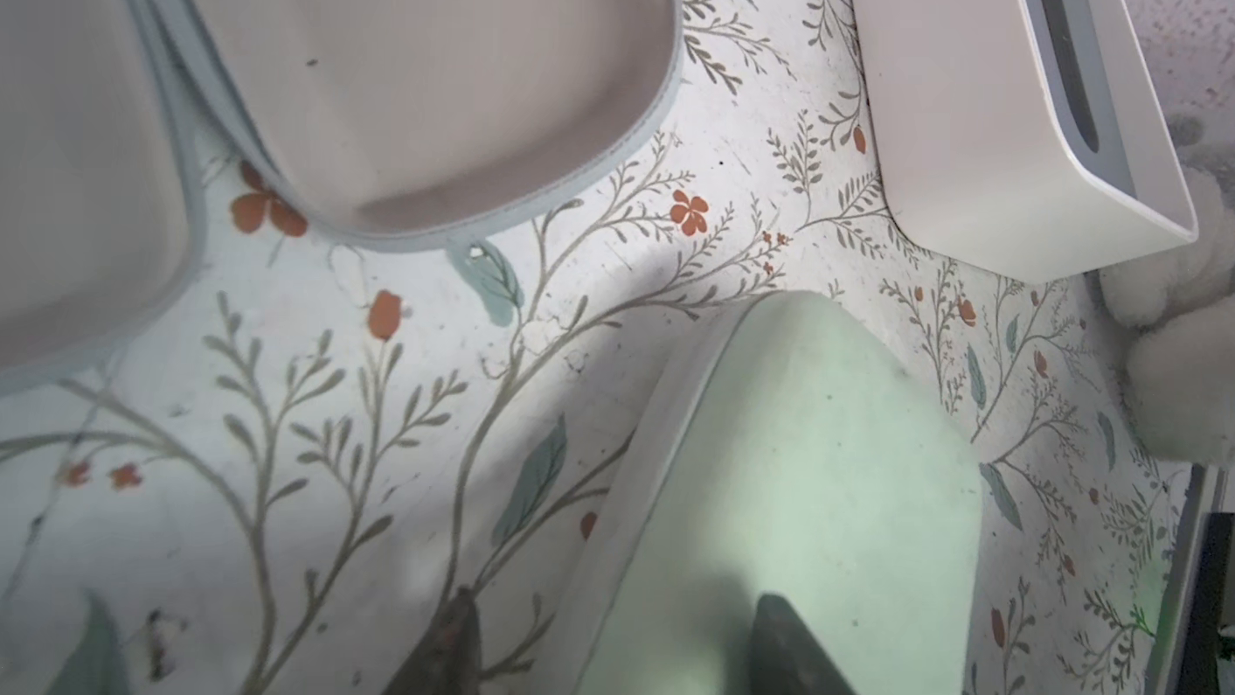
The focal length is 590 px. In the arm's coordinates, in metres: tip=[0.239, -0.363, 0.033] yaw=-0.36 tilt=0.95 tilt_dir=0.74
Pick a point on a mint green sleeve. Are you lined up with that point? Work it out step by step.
Mint green sleeve: at (812, 429)
Spot straight below the gripper: (630, 627)
Error right in the image ≈ 0.036 m
Error up in the image ≈ 0.030 m
Image right, in the arm's axes = (cos(yaw), sin(yaw)) = (cos(-0.36), sin(-0.36)) = (0.936, -0.352)
Image up, in the arm's axes = (-sin(yaw), cos(yaw)) = (0.352, 0.936)
Move = error right · image right + error up · image up = 0.036 · (0.936, -0.352) + 0.030 · (0.352, 0.936) = (0.044, 0.015) m
New position = tip + move = (0.239, -0.363) + (0.044, 0.015) = (0.283, -0.348) m
Distance to move = √(0.044² + 0.015²) = 0.046 m
Lined up (within 0.02 m)? 0.046 ≥ 0.02, so no
